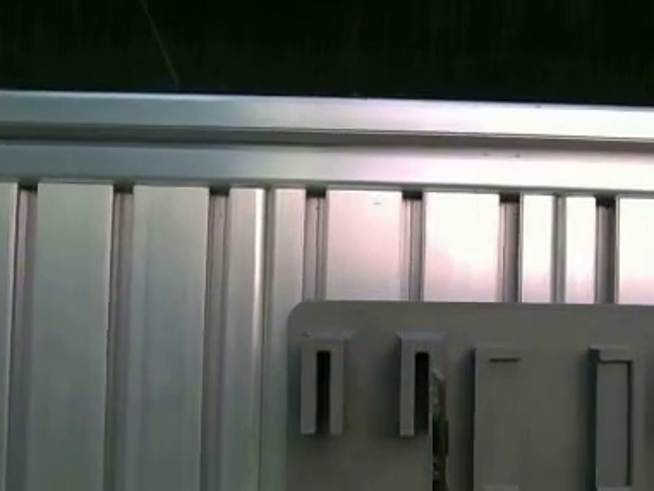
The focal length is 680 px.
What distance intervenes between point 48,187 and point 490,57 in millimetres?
966

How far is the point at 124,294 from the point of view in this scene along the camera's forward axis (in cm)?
28.5

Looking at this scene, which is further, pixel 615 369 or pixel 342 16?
pixel 342 16

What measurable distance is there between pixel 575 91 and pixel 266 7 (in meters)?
0.53

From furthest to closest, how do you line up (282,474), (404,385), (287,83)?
(287,83) > (282,474) > (404,385)

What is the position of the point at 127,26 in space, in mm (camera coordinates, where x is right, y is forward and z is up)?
(-327, 1197, 359)

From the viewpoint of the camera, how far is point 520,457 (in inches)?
10.07

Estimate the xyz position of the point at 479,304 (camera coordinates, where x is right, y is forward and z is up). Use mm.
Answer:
(61, 265, -23)

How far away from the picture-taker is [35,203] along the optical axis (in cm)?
29.5

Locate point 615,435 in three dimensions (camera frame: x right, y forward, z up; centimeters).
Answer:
(11.0, 24.6, -7.2)

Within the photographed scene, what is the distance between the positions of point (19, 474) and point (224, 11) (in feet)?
3.36

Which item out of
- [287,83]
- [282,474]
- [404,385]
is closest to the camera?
[404,385]

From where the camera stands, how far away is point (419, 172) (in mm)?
280

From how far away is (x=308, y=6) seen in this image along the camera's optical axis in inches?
46.15

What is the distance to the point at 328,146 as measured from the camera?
28.5cm

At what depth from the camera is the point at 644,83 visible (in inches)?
43.41

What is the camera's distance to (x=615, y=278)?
0.27 meters

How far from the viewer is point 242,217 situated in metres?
0.28

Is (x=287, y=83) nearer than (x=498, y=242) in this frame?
No

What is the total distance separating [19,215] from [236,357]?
4.24 inches

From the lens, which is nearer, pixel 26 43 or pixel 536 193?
pixel 536 193

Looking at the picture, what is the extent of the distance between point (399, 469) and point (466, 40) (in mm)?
997

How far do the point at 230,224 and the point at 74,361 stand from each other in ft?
0.28
